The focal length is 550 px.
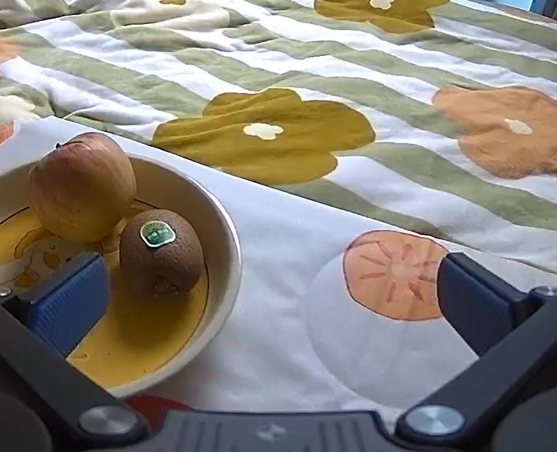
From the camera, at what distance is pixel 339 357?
319 mm

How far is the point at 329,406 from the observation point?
0.30 m

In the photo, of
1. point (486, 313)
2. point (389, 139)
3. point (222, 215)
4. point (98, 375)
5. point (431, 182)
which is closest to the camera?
point (486, 313)

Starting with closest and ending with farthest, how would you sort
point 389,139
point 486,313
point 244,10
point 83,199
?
point 486,313 → point 83,199 → point 389,139 → point 244,10

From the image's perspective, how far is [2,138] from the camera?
1.407ft

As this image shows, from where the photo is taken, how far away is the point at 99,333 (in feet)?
1.00

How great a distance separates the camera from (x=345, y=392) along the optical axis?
0.995 feet

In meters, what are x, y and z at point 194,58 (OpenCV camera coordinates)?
(-0.145, -0.288, 0.923)

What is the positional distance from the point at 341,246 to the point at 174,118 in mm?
489

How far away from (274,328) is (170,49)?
74.1cm

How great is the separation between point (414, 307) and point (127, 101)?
61.5 cm

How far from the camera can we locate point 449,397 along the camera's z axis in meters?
0.07

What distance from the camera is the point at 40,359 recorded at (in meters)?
0.07

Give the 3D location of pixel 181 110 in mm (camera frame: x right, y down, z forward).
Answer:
(-146, -172, 812)

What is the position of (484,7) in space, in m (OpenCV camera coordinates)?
(0.468, -0.476, 1.117)

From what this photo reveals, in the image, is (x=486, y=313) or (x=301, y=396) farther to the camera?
(x=301, y=396)

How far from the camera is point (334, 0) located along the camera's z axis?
1113 mm

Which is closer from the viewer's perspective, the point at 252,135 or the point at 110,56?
the point at 252,135

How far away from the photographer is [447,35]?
102.0 cm

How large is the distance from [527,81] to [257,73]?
0.50m

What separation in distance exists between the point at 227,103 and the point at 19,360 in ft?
2.59

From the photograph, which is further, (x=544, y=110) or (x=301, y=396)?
(x=544, y=110)
